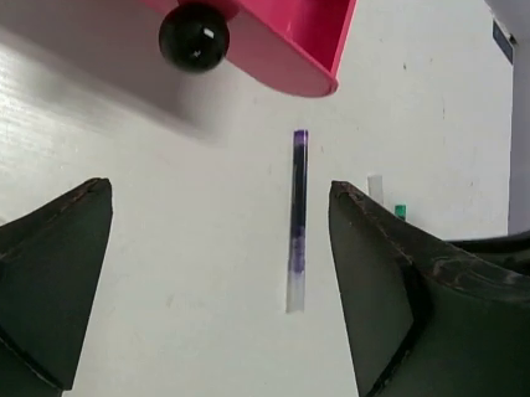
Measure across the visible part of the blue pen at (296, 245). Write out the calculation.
True size ≈ 14.1 cm
Opposite edges: (295, 310), (299, 131)
Size in the image = sqrt((299 - 295)^2 + (310 - 131)^2) = 179 px
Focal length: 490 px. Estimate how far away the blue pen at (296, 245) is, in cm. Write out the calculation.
Distance from the camera = focal length * true size / size in the image = 490 * 14.1 / 179 = 38.6 cm
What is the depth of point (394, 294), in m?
0.088
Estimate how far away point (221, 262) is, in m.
0.329
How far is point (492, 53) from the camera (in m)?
0.764
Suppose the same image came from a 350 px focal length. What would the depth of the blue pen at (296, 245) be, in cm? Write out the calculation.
Distance from the camera = focal length * true size / size in the image = 350 * 14.1 / 179 = 27.6 cm
